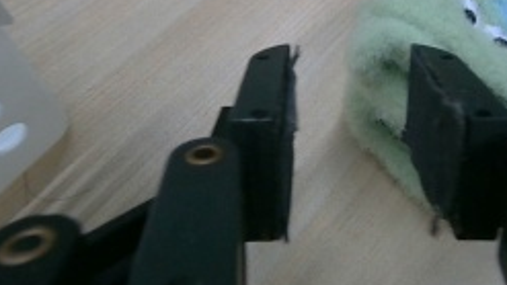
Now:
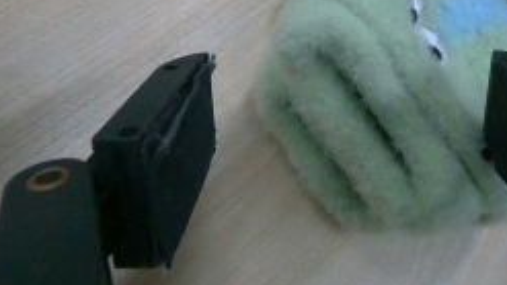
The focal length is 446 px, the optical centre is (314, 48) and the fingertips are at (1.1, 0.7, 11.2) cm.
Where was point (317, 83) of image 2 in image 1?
[391, 89]
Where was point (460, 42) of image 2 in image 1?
out of view
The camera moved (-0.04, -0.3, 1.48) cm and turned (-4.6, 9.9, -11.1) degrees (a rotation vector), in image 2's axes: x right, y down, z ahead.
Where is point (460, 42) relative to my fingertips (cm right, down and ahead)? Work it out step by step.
Same point in image 1: out of view, so can't triangulate
Depth ≈ 11.8 cm
Right of the camera = (x − centre x) × depth ÷ focal length = (460 − 314) × 11.8 ÷ 446 = 3.9 cm
Down from the camera = (y − centre y) × depth ÷ focal length = (42 − 48) × 11.8 ÷ 446 = -0.2 cm
Offset = (right, down, depth) − fingertips = (3.9, -0.2, 11.8) − (1.1, 0.7, 11.2) = (2.8, -0.9, 0.6) cm
Would closing now pinch that exact spot? maybe
